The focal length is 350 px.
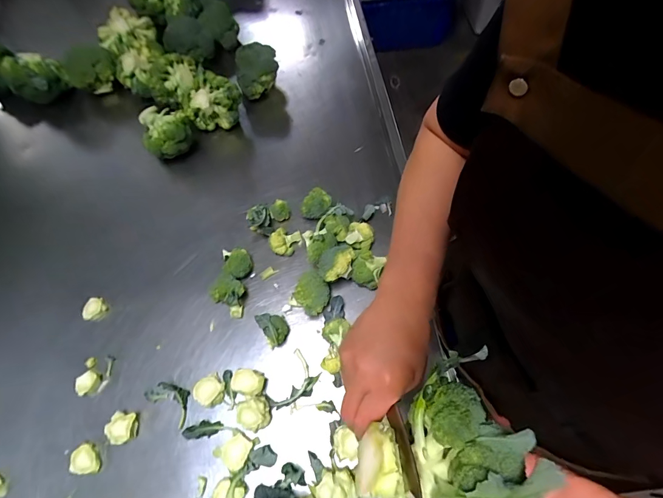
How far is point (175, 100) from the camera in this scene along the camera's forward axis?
0.798 metres

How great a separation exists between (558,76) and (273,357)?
22.08 inches

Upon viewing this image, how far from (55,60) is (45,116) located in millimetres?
137

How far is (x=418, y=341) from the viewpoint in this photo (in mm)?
303

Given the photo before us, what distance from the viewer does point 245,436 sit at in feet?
1.825

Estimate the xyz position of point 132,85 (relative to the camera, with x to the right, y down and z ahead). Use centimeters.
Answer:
(-47.3, -38.9, 84.4)

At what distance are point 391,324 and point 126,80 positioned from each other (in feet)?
2.888

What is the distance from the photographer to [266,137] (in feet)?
2.647

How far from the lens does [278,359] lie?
62.3 centimetres

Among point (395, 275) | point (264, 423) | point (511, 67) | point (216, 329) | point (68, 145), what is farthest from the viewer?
point (68, 145)

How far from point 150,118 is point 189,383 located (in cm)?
53.1

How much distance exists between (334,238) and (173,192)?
1.229ft

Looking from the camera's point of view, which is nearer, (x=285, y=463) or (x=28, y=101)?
(x=285, y=463)

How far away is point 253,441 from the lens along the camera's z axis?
1.831 feet

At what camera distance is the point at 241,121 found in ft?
2.713

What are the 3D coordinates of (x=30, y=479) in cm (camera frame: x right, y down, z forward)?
(-46.8, 35.8, 55.1)

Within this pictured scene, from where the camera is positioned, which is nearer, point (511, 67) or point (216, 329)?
point (511, 67)

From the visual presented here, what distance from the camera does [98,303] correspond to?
26.00 inches

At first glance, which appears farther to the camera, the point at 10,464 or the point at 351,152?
the point at 351,152

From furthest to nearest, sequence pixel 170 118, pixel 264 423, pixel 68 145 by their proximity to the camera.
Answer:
pixel 68 145, pixel 170 118, pixel 264 423

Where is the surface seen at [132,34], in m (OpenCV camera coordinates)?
(-0.507, -0.546, 0.904)

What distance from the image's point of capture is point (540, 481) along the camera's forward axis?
0.697ft

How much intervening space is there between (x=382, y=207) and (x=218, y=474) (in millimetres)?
549
